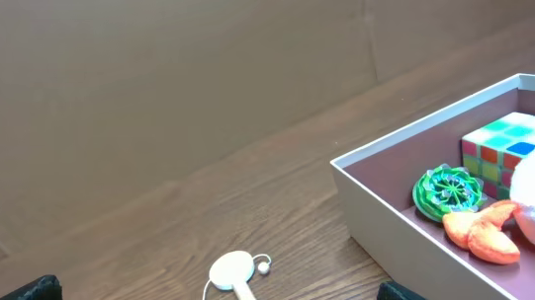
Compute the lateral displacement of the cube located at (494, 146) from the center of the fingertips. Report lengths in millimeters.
237 millimeters right
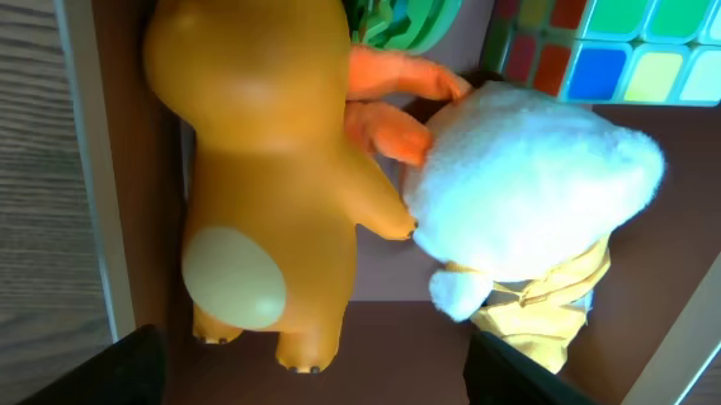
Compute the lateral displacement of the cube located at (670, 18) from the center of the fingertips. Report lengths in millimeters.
105 millimeters right
